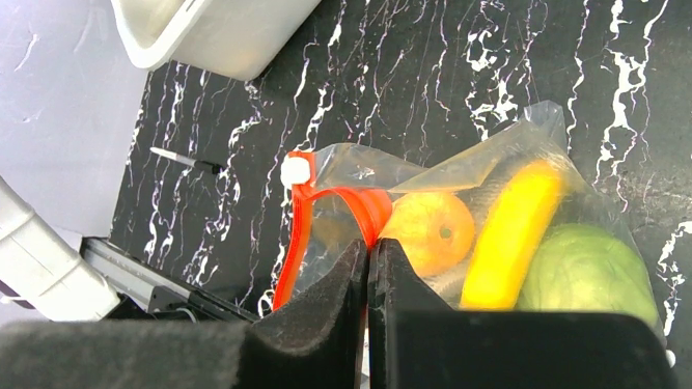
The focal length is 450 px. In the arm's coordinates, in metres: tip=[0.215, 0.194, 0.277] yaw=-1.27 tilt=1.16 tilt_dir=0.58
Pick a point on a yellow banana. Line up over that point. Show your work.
Yellow banana: at (525, 206)
Going straight down, the gripper lands at: (507, 263)
Error right in the image ≈ 0.011 m
Error up in the image ≈ 0.034 m
Image right, in the arm's axes = (cos(yaw), sin(yaw)) = (cos(-1.27), sin(-1.27)) = (0.296, -0.955)
Image up, in the arm's axes = (-sin(yaw), cos(yaw)) = (0.955, 0.296)
Move = error right · image right + error up · image up = 0.011 · (0.296, -0.955) + 0.034 · (0.955, 0.296) = (0.036, 0.000) m
Target = tip + move = (0.215, 0.194) + (0.036, 0.000) = (0.251, 0.194) m
Length of the move = √(0.036² + 0.000²) = 0.036 m
Lined up already (within 0.02 m)? 0.036 ≥ 0.02, so no
